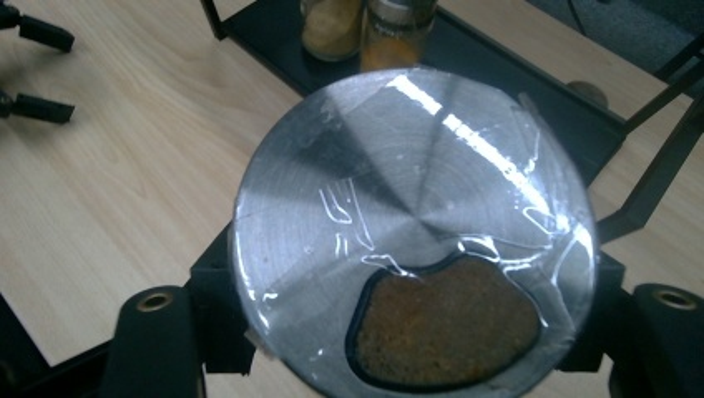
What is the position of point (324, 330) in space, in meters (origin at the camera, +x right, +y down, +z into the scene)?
(-0.005, 0.023, 0.064)

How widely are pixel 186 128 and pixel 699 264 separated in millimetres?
499

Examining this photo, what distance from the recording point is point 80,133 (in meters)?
0.351

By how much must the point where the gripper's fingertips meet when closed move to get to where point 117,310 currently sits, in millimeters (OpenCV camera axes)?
(-196, 83, 174)

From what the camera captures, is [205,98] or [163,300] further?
[205,98]

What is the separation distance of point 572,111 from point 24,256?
1.752ft

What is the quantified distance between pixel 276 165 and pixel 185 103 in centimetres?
34.9

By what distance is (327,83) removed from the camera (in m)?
0.373

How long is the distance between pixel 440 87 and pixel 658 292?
0.190 feet

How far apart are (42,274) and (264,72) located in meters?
0.275

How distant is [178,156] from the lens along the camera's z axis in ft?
1.134

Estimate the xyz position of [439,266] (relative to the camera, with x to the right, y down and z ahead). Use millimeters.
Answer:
(16, 13, 67)

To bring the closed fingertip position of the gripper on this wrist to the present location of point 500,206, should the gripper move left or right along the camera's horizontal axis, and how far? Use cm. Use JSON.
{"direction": "right", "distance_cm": 2.0}

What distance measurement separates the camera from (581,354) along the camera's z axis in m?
0.073

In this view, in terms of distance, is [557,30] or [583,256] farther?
[557,30]

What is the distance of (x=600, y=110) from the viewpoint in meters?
0.376

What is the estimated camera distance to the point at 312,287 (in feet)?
0.216

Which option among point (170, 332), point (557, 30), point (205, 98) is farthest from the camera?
point (557, 30)

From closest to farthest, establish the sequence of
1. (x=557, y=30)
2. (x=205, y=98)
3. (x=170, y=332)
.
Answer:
(x=170, y=332) < (x=205, y=98) < (x=557, y=30)

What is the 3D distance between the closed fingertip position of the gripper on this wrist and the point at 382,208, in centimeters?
4.3

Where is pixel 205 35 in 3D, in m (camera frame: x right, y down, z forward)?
(-0.167, -0.187, 0.411)

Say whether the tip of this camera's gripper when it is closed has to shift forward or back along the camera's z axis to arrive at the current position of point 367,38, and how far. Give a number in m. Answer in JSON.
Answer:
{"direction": "forward", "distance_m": 0.203}

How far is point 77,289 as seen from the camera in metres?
0.291

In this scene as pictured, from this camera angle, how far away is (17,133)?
34.7cm

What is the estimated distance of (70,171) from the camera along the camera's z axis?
33.3 cm

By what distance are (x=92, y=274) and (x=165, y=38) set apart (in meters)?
0.267
